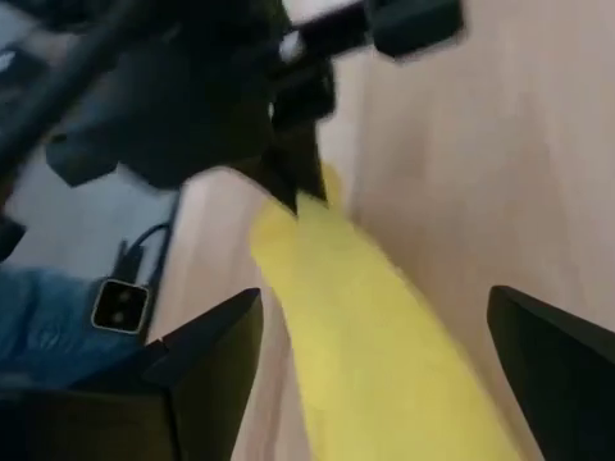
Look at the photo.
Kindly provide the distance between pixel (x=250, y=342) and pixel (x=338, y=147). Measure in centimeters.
22.8

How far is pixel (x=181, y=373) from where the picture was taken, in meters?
0.064

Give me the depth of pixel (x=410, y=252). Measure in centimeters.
23.0

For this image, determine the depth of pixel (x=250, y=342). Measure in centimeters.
9.5

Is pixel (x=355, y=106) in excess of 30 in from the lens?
no

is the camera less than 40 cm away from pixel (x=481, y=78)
yes

